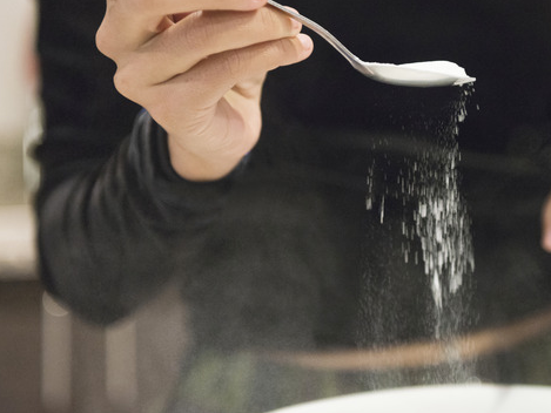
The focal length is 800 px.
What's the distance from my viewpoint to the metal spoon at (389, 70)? Close to 335 mm.
